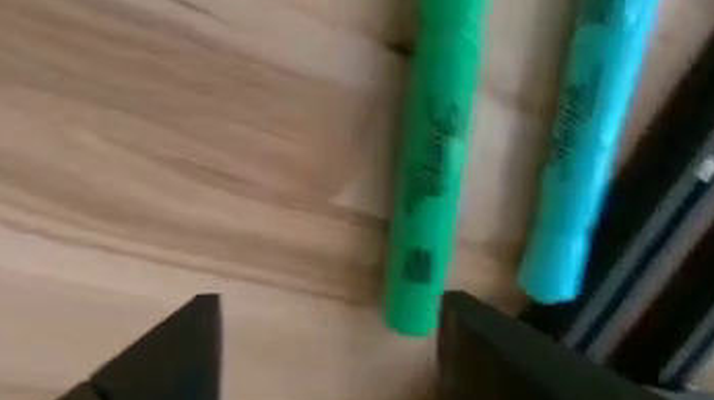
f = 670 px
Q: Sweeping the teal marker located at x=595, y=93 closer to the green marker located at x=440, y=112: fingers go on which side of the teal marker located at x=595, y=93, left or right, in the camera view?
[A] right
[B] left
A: A
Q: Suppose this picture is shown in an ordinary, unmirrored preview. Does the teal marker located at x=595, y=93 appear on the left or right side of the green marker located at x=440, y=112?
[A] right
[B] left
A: A
